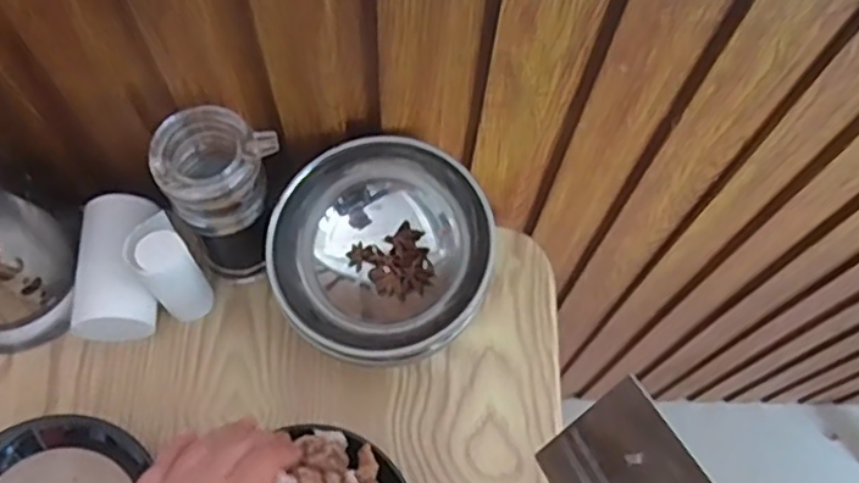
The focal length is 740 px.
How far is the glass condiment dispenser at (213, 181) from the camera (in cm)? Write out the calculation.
Endpoints: (215, 104), (216, 273)
Real size ≈ 10.9 cm
Size in the image = √((216 - 215)² + (273 - 104)²) = 169 px
Distance from the camera = focal length · real size / size in the image = 740 · 10.9 / 169 = 47.7 cm
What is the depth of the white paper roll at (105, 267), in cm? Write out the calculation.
Endpoints: (128, 194), (111, 342)
Real size ≈ 10.5 cm
Size in the image = √((128 - 111)² + (342 - 194)²) = 149 px
Distance from the camera = focal length · real size / size in the image = 740 · 10.5 / 149 = 52.1 cm
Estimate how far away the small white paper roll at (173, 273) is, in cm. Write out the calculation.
Endpoints: (137, 224), (199, 319)
Real size ≈ 7.6 cm
Size in the image = √((199 - 137)² + (319 - 224)²) = 113 px
Distance from the camera = focal length · real size / size in the image = 740 · 7.6 / 113 = 49.8 cm
